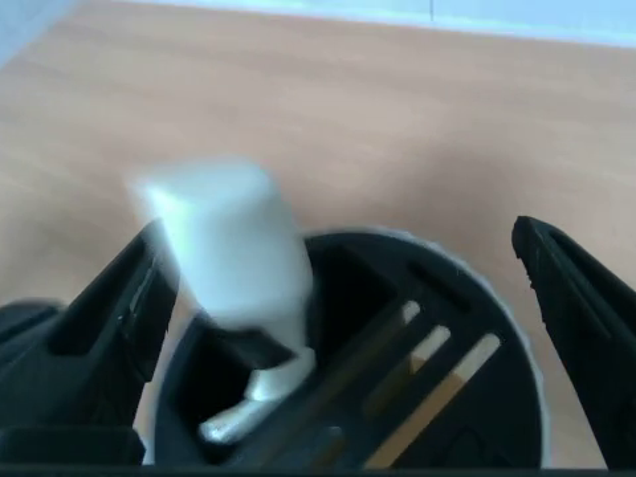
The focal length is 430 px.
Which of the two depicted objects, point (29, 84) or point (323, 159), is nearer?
point (323, 159)

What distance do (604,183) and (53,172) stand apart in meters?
0.658

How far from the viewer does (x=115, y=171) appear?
0.558 m

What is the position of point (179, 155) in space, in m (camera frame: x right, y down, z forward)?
(-0.175, -0.104, 0.545)

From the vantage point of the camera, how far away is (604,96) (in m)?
0.436

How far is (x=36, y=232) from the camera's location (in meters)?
0.530

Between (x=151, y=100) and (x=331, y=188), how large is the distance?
351 millimetres

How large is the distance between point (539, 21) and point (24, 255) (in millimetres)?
656

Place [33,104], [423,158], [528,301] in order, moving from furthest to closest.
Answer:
[33,104]
[423,158]
[528,301]

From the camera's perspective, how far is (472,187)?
413mm

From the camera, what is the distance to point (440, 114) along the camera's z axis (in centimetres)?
47.7

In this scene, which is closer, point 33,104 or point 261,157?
point 261,157

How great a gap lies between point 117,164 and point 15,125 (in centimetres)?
27.5

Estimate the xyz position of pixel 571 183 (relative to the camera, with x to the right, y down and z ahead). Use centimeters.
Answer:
(23.1, -5.0, 39.0)

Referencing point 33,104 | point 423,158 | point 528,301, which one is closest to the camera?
point 528,301

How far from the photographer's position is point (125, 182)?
1.775 ft

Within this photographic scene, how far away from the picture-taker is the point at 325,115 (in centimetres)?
52.1

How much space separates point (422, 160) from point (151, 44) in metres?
0.548

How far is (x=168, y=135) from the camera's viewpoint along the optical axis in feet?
1.885

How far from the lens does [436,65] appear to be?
52.3 centimetres

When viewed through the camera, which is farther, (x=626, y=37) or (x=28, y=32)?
(x=28, y=32)

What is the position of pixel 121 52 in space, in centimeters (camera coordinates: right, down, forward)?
(-34.2, -32.3, 74.7)

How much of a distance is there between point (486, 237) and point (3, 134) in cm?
74.2
